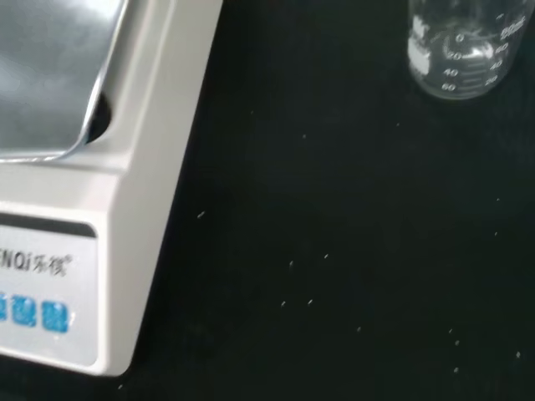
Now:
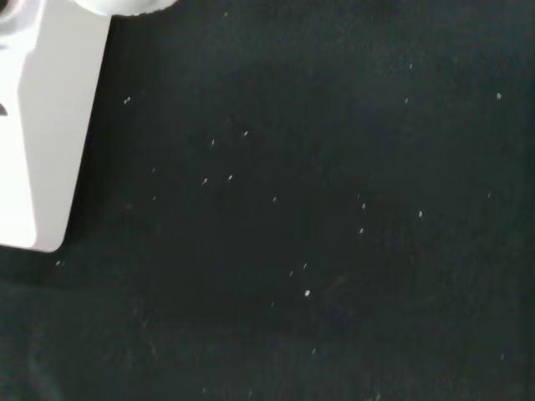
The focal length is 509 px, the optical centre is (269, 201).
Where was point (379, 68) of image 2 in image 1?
[465, 198]
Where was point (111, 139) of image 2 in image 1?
[183, 254]
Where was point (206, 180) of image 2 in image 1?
[283, 303]
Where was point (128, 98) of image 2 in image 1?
[202, 213]
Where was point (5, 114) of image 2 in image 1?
[95, 236]
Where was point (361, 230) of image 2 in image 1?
[456, 370]
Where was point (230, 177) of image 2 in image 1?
[310, 302]
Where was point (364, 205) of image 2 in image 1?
[457, 342]
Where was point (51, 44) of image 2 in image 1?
[141, 165]
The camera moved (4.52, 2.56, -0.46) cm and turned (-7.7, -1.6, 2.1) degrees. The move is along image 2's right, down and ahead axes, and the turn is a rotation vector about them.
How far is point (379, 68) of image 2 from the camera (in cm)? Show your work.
Match in image 1: (465, 198)
Lens distortion: small
Corrected for the turn = (465, 198) rotated by (7.7, 1.6, -2.1) degrees = (482, 121)
Disparity in x = 482 − 379 = 103 px
Pixels from centre = 482 − 269 = 213 px
Depth = (focal length × move right − pixels from centre × move ahead) ÷ disparity = (509 × 4.52 − 213 × (-0.46)) ÷ 103 = (2300.68 − (-97.98)) ÷ 103 = 2398.66 ÷ 103 = 23.3 cm
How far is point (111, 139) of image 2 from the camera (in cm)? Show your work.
Match in image 1: (183, 254)
Lens distortion: small
Corrected for the turn = (183, 254) rotated by (7.7, 1.6, -2.1) degrees = (199, 188)
Disparity in x = 199 − 111 = 88 px
Pixels from centre = 199 − 269 = -70 px
Depth = (focal length × move right − pixels from centre × move ahead) ÷ disparity = (509 × 4.52 − (-70) × (-0.46)) ÷ 88 = (2300.68 − 32.2) ÷ 88 = 2268.48 ÷ 88 = 25.8 cm
